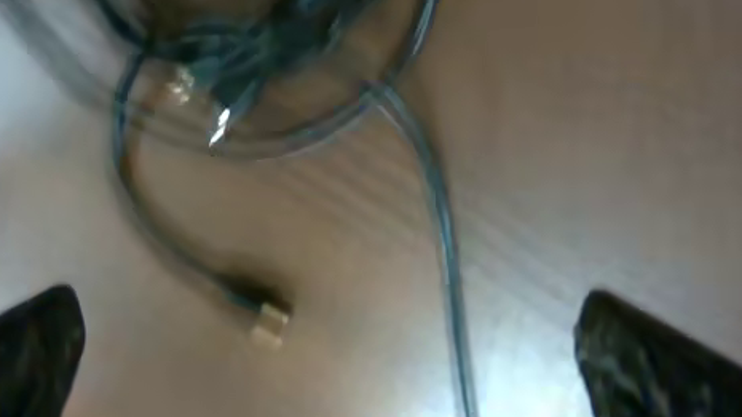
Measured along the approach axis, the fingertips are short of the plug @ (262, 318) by one hundred eighteen millimetres.
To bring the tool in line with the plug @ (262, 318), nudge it left.
